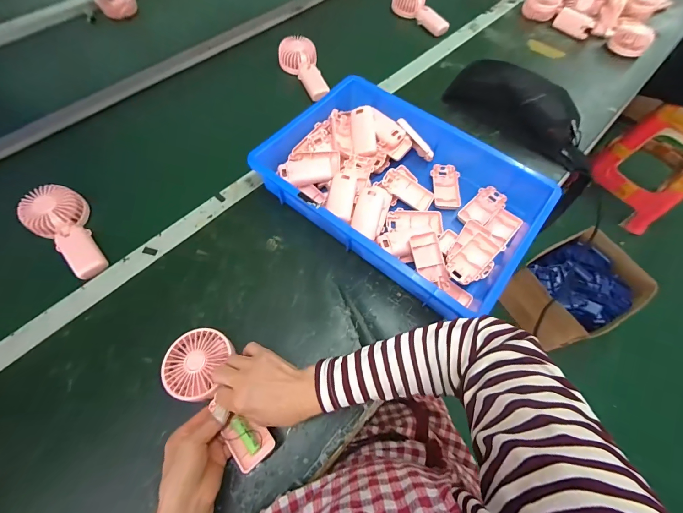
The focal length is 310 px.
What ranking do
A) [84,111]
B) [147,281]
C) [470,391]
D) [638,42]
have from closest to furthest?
[470,391], [147,281], [84,111], [638,42]

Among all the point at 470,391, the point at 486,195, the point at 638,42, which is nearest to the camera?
the point at 470,391

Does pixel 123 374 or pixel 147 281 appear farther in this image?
pixel 147 281

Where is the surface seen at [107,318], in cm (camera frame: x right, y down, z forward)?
(-34.0, 8.9, 45.5)

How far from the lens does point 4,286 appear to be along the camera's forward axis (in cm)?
57.5

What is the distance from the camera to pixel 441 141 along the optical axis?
58.8 cm

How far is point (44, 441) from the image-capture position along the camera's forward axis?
1.259ft

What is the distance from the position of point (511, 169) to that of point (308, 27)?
2.205 ft

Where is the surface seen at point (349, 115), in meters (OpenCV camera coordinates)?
(0.015, -0.269, 0.599)

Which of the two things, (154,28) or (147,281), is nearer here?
(147,281)

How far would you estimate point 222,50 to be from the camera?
0.747 meters

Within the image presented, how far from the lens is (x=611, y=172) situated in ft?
4.334

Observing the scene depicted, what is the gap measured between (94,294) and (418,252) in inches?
19.51

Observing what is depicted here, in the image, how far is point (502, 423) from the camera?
238 millimetres

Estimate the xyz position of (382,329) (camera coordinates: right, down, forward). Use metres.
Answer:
(0.062, 0.108, 0.469)

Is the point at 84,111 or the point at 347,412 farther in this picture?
the point at 84,111

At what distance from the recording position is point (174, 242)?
521 millimetres

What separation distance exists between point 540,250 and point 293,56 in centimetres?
101.2

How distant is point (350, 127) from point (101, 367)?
1.785 feet

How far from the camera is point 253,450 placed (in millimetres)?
359

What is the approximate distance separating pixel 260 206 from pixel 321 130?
0.180 metres

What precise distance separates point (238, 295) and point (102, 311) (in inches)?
7.66

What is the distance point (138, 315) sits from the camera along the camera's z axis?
45.5cm
